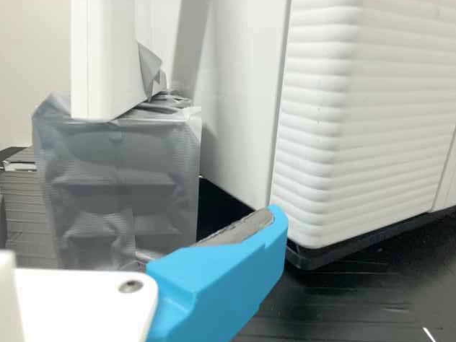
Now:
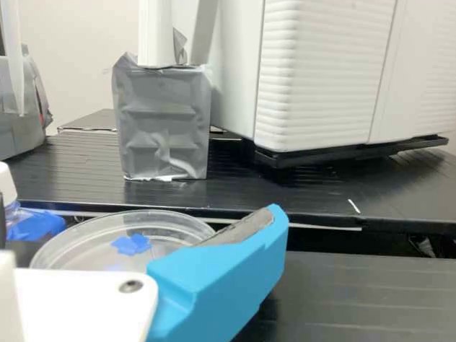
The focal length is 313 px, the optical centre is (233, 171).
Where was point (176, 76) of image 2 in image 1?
[141, 130]
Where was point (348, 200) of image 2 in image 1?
[423, 328]
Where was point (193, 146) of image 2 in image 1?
[173, 231]
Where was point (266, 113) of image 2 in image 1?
[291, 187]
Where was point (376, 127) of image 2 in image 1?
[443, 192]
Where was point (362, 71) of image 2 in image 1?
[437, 115]
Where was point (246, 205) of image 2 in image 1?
out of view
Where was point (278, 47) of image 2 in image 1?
[316, 87]
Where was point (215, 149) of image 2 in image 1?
[206, 201]
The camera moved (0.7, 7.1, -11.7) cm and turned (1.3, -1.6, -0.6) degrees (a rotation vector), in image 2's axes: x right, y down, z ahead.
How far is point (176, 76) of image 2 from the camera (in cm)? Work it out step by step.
In image 1: (141, 130)
Lens distortion: small
Corrected for the turn = (141, 130) rotated by (-1.3, 1.6, 0.6) degrees = (151, 137)
Disparity in y = 137 - 76 = 61 px
Pixels from centre = 137 - 171 = -34 px
Depth = (focal length * move down - pixels from centre * move ahead) / disparity = (313 * 7.1 - (-34) * (-11.7)) / 61 = (2222.3 - 397.8) / 61 = 1824.5 / 61 = 29.9 cm
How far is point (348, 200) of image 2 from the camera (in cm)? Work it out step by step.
In image 1: (423, 328)
Lens distortion: small
Corrected for the turn = (423, 328) rotated by (-1.3, 1.6, 0.6) degrees = (436, 342)
Disparity in y = 342 - 200 = 142 px
Pixels from centre = 342 - 171 = 171 px
Depth = (focal length * move down - pixels from centre * move ahead) / disparity = (313 * 7.1 - 171 * (-11.7)) / 142 = (2222.3 - (-2000.7)) / 142 = 4223 / 142 = 29.7 cm
